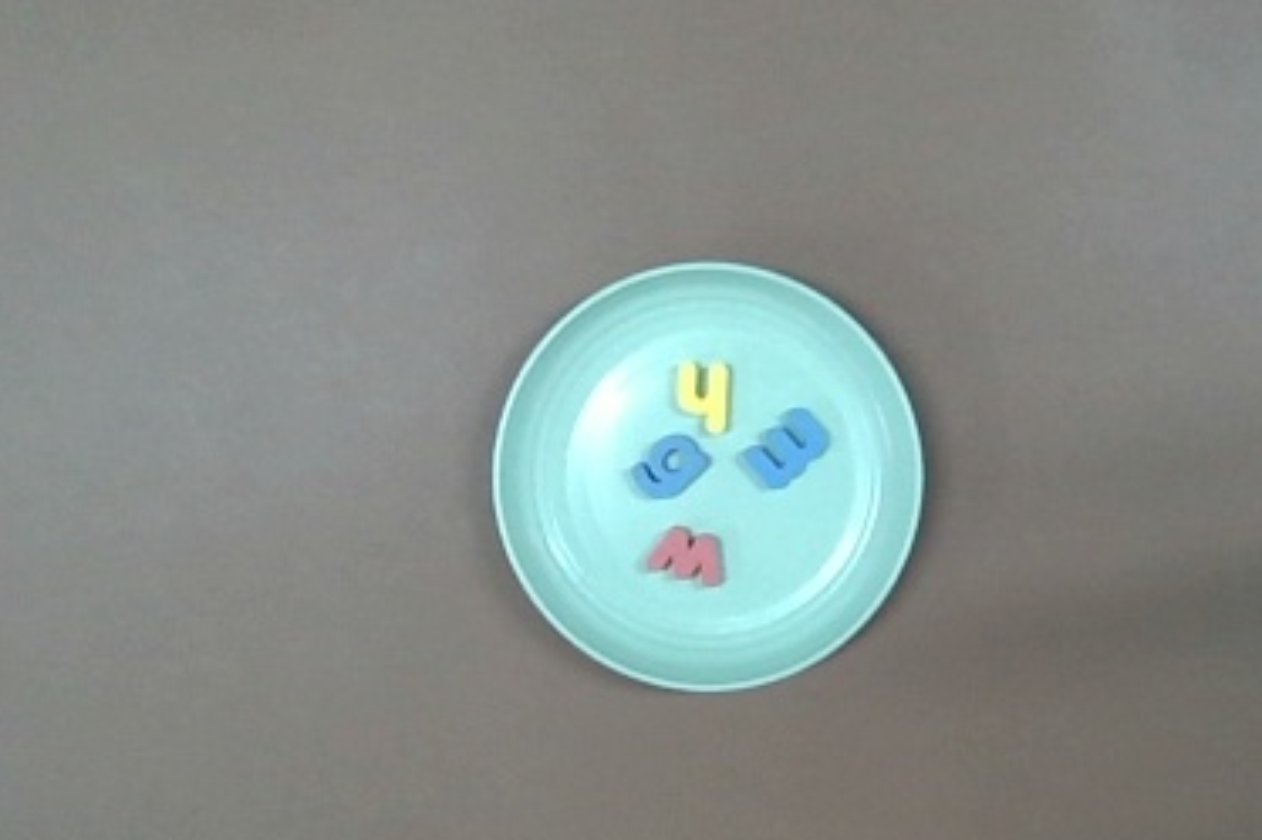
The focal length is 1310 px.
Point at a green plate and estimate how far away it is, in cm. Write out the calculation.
Position in the image: (585, 592)
Edge pixels: (490, 477), (922, 477)
Span in the image = 922 - 490 = 432 px
Real span ≈ 20.1 cm
Distance from the camera = focal length × real span / span in the image = 1310 × 20.1 / 432 = 61.0 cm
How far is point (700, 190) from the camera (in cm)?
62.3
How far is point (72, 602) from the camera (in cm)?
63.5
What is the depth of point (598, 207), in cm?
62.3
